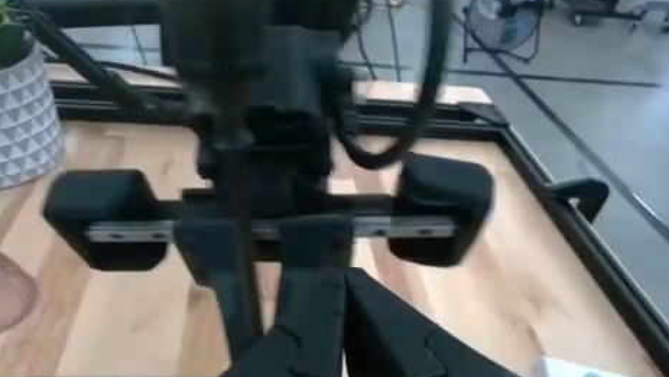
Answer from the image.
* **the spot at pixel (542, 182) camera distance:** 0.599 m.
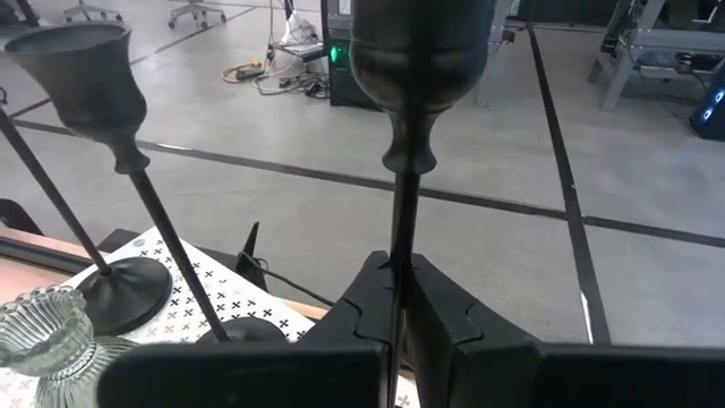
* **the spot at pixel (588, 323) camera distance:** 1.381 m.
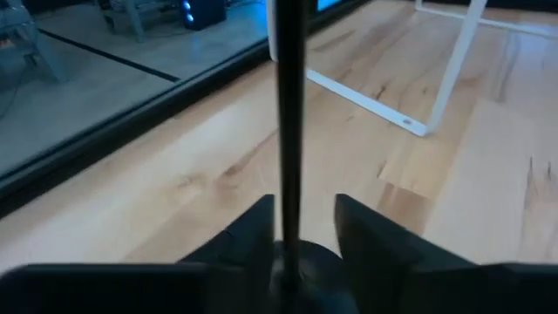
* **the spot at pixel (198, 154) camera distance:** 0.233 m.
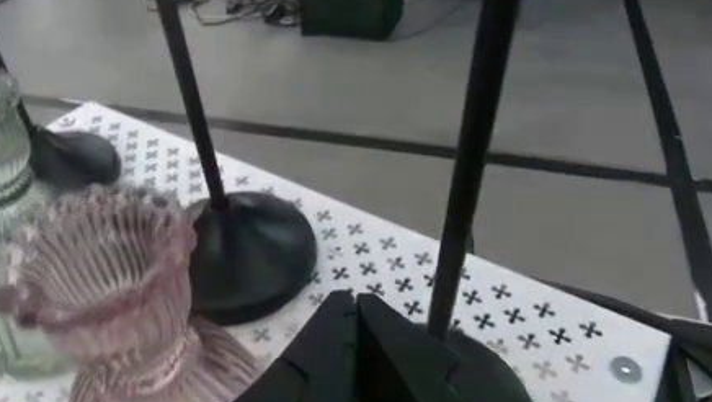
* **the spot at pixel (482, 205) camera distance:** 1.751 m.
